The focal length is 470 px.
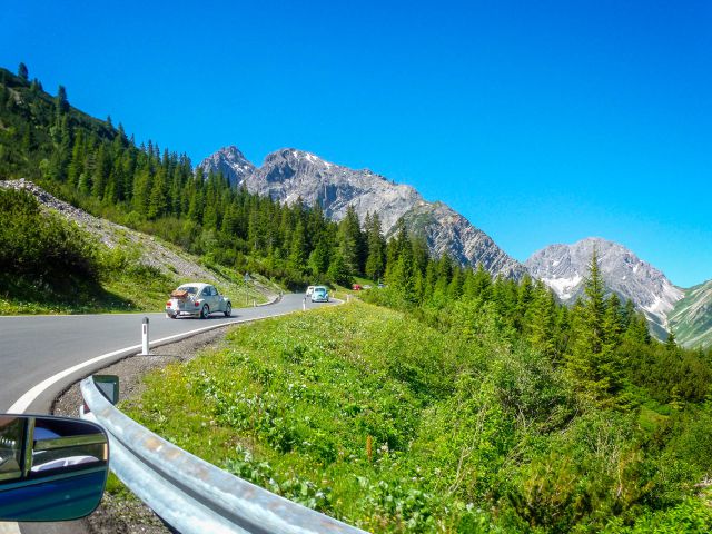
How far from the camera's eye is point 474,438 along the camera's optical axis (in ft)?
31.2

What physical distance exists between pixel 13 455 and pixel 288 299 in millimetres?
55248

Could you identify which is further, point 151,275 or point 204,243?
point 204,243

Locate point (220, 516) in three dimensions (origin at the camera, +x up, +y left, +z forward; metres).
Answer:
(-1.27, 0.69, 2.39)

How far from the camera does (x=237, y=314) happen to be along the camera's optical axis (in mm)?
28844

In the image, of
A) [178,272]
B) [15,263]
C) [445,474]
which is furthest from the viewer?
[178,272]

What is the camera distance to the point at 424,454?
33.6ft

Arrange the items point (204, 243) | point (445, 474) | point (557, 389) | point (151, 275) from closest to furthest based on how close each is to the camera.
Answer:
point (445, 474), point (557, 389), point (151, 275), point (204, 243)

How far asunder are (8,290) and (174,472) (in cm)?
2106

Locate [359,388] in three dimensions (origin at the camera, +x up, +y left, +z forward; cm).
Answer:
(-349, -11, 1349)

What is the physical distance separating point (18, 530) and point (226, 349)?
10324mm

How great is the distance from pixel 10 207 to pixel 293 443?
22.7 m

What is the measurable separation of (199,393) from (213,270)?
1991 inches

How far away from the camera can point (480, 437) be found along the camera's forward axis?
1002 centimetres

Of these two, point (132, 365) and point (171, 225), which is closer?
point (132, 365)

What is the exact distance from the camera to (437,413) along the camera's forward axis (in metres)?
13.7

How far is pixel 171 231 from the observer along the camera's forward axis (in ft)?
222

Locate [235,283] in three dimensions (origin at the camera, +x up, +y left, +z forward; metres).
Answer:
(-2.00, 14.96, 58.34)

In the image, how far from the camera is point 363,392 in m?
13.3

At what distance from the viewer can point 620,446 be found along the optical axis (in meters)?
13.9

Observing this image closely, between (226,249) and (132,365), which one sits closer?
(132,365)

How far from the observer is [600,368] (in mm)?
44844

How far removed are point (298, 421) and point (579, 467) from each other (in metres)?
5.62
